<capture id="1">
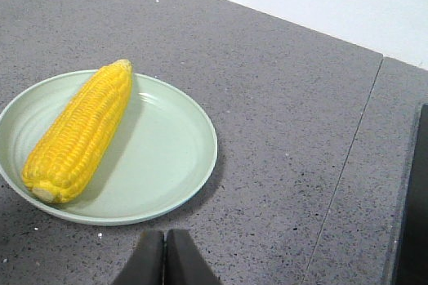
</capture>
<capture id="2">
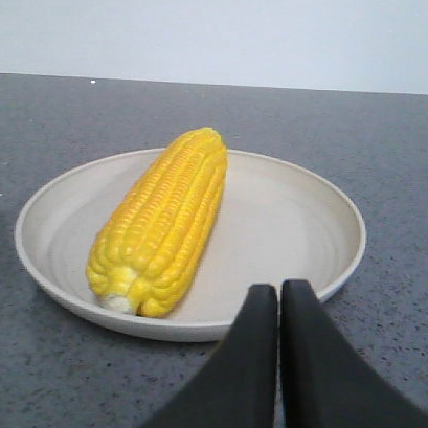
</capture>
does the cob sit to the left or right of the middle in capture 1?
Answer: Left
